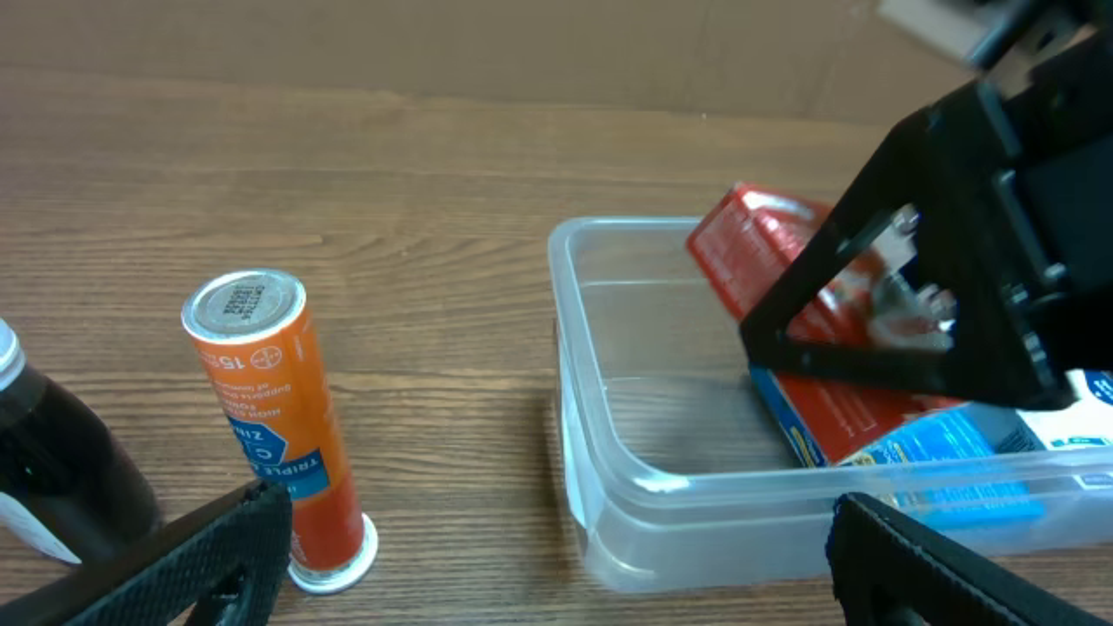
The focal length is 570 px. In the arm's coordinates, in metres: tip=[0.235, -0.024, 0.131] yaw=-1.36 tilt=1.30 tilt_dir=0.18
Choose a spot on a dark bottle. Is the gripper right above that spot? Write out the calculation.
Dark bottle: at (79, 506)
Spot straight below the gripper: below the image
Gap right in the image ≈ -0.142 m
Gap up in the image ≈ 0.042 m
Image right, in the arm's axes = (cos(yaw), sin(yaw)) = (cos(-1.36), sin(-1.36)) = (0.209, -0.978)
Image up, in the arm's axes = (-sin(yaw), cos(yaw)) = (0.978, 0.209)
Move = gap right × image right + gap up × image up = -0.142 × (0.209, -0.978) + 0.042 × (0.978, 0.209) = (0.011, 0.148) m
Target = tip + move = (0.235, -0.024) + (0.011, 0.148) = (0.246, 0.124) m
Length of the move = √(0.011² + 0.148²) = 0.148 m
Lined up (within 0.02 m)? 0.148 ≥ 0.02, so no
